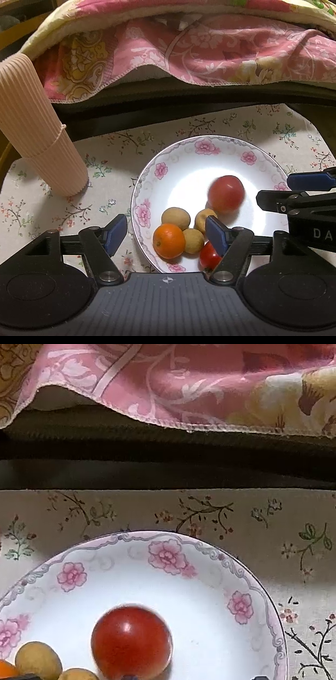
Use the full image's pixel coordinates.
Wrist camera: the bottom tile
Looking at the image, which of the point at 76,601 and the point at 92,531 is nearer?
the point at 76,601

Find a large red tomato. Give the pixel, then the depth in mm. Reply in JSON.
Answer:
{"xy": [132, 644], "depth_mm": 185}

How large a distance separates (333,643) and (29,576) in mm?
190

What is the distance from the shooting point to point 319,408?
187 millimetres

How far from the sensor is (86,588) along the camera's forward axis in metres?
0.26

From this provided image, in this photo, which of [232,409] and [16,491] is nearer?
[232,409]

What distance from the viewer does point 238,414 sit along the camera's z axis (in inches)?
8.16

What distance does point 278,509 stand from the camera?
0.25 m

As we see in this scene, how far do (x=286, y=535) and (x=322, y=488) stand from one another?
0.04m

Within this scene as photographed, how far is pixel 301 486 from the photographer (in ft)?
0.78

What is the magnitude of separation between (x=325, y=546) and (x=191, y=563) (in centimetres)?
8.6

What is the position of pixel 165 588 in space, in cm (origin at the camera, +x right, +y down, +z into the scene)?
(-0.1, 4.7, 24.5)

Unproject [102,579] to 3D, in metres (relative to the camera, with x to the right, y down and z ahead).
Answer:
(-0.042, 0.043, 0.256)

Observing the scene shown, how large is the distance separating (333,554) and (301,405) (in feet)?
0.33

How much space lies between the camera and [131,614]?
196mm

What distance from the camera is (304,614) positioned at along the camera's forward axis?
222 millimetres

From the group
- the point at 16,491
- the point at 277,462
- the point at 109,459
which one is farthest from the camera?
the point at 16,491

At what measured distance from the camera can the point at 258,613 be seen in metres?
0.20
